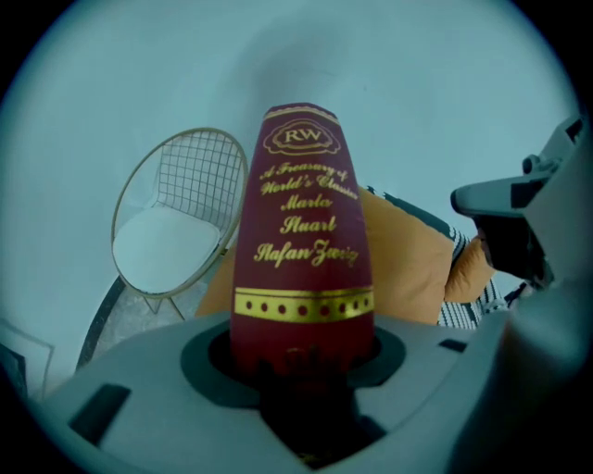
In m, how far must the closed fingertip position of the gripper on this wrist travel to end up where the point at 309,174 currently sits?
0.096

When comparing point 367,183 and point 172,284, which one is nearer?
point 172,284

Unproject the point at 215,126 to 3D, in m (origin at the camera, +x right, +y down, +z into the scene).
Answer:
(-0.247, -0.339, 0.325)

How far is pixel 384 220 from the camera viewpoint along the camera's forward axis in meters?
0.318

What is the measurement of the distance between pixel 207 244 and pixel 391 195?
0.599 meters

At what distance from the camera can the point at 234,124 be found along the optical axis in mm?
325

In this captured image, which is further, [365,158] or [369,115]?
[365,158]

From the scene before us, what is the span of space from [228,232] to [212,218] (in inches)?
9.34

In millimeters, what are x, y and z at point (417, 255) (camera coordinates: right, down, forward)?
(321, 51, 301)

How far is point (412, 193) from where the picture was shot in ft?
1.317

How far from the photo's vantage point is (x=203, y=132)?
337 millimetres

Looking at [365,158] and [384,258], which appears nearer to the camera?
[384,258]

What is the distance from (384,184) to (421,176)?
144mm

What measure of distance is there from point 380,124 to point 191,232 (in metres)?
0.644

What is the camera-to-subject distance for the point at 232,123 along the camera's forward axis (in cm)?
32.2

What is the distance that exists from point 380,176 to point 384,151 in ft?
0.262

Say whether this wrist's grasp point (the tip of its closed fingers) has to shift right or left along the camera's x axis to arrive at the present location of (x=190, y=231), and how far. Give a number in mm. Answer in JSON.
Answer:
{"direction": "left", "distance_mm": 340}

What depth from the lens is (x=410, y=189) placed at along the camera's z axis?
15.57 inches

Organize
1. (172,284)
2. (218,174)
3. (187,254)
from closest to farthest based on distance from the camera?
(172,284) < (187,254) < (218,174)

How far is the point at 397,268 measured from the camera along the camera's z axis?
30.2 centimetres

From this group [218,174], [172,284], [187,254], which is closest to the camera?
[172,284]

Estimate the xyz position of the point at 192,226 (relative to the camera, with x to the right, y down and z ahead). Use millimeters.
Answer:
(-341, -35, 397)

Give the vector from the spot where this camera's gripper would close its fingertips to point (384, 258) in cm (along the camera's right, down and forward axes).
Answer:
(20.6, 0.0, 19.6)

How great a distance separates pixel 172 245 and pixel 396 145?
2.377 feet

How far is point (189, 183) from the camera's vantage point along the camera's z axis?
40.6 centimetres

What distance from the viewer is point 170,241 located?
13.38 inches

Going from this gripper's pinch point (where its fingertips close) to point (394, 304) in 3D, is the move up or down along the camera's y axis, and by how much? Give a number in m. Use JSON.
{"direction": "down", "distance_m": 0.117}
